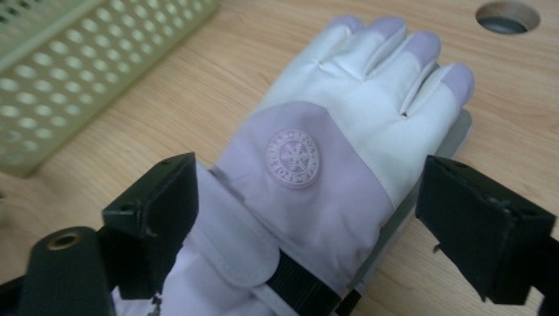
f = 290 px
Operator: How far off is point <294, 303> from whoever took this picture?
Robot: around 11.1 centimeters
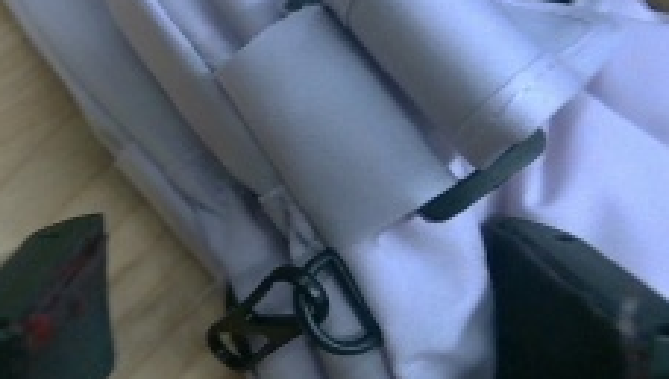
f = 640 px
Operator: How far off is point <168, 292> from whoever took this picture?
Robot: around 10.9 centimeters
